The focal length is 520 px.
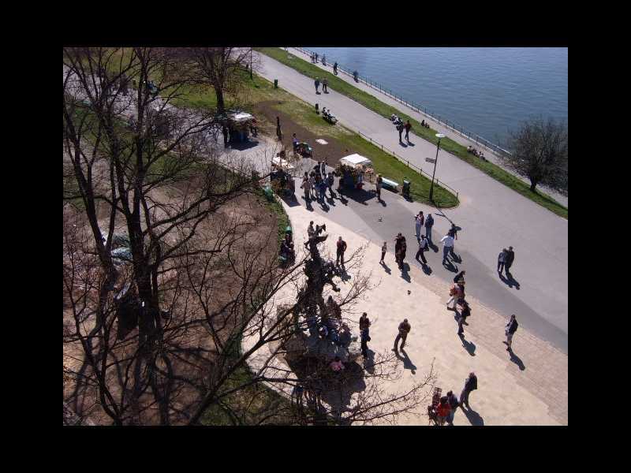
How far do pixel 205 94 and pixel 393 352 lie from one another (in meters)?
28.3

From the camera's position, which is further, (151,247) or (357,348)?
(357,348)

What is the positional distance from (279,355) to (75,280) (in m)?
6.44

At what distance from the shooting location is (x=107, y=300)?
1173 centimetres

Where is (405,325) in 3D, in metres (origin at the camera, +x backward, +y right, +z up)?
(-15.16, 2.66, -2.61)

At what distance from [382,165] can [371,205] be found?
5.56 m

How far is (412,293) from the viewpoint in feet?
60.2

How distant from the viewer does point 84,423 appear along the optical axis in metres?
12.0

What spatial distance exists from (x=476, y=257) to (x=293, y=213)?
8.01 metres

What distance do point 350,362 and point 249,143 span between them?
18806mm

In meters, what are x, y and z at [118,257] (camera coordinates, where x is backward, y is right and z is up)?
(-12.74, -4.87, -0.52)

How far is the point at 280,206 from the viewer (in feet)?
77.2

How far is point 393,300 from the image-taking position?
17.9 metres

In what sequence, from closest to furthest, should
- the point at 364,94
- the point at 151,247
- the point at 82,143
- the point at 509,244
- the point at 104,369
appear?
the point at 104,369
the point at 151,247
the point at 509,244
the point at 82,143
the point at 364,94

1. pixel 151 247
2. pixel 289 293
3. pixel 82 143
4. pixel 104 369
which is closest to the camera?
pixel 104 369

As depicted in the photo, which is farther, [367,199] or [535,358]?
[367,199]

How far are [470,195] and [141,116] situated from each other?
17952 millimetres

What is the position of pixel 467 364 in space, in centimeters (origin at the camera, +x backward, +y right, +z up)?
(-1535, 452, -382)

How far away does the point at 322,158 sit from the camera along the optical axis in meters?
29.2

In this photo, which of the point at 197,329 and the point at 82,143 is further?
the point at 82,143

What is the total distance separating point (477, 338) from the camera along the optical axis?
54.1 feet

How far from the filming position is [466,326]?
17.0 meters

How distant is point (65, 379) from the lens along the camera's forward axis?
484 inches
